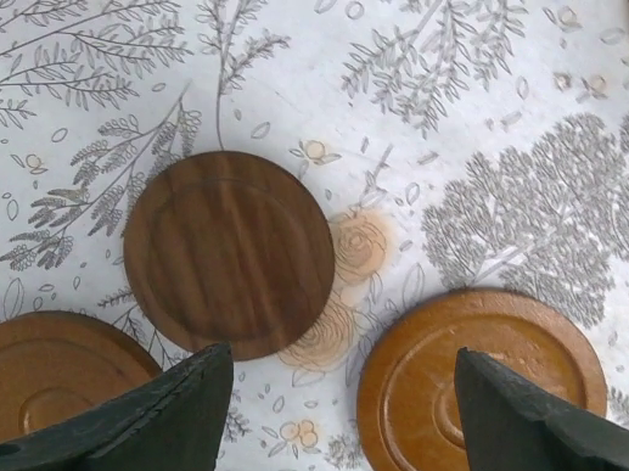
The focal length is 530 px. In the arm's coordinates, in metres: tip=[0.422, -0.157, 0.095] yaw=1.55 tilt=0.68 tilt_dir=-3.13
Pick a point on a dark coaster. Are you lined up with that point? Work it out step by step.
Dark coaster: at (229, 252)
Where the gripper would land if lowered vertically: (350, 304)
Offset right in the picture ~ -0.050 m
Offset up in the picture ~ 0.023 m
Picture right, in the arm's axes = (cos(yaw), sin(yaw)) = (cos(1.55), sin(1.55)) = (0.021, 1.000)
Picture up, in the arm's axes = (-sin(yaw), cos(yaw)) = (-1.000, 0.021)
Move = offset right * picture right + offset up * picture up = -0.050 * (0.021, 1.000) + 0.023 * (-1.000, 0.021) = (-0.024, -0.050) m
New position = tip + move = (0.422, -0.157) + (-0.024, -0.050) = (0.398, -0.207) m
Distance to move = sqrt((-0.024)**2 + (-0.050)**2) = 0.055 m
Lined up (within 0.02 m)? 0.055 >= 0.02, so no
